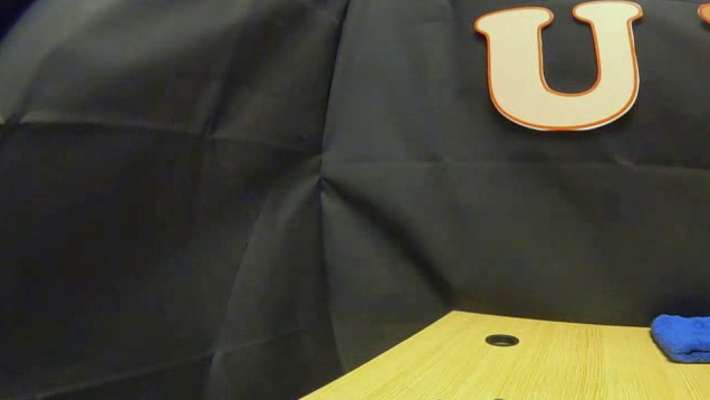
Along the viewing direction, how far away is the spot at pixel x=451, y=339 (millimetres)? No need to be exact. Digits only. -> 542
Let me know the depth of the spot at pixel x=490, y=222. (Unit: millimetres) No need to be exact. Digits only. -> 638
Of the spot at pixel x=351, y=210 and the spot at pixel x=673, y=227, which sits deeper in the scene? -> spot at pixel x=351, y=210
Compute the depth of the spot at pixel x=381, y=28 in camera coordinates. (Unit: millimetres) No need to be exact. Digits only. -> 747
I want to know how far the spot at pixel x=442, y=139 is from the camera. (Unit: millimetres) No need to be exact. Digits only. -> 682
